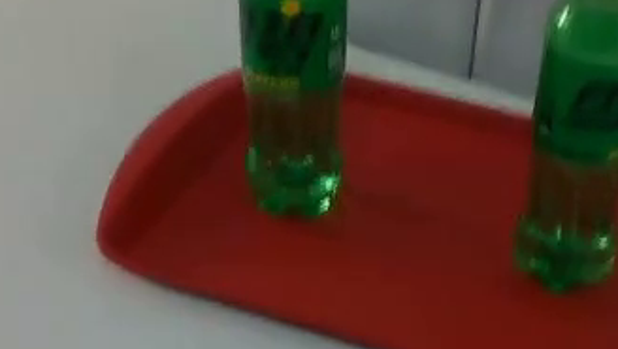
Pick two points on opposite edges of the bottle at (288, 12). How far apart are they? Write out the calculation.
Real size: about 5.8 cm
Edges: (240, 12), (345, 12)
Apparent size = 345 - 240 = 105 px
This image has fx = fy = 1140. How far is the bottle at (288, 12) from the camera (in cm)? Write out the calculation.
Distance from the camera = focal length * real size / apparent size = 1140 * 5.8 / 105 = 63.0 cm
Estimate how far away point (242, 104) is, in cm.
78.3
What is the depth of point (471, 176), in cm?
75.6
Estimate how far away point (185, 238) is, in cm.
68.8
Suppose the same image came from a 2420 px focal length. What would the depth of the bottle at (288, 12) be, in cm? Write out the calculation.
Distance from the camera = focal length * real size / apparent size = 2420 * 5.8 / 105 = 133.7 cm
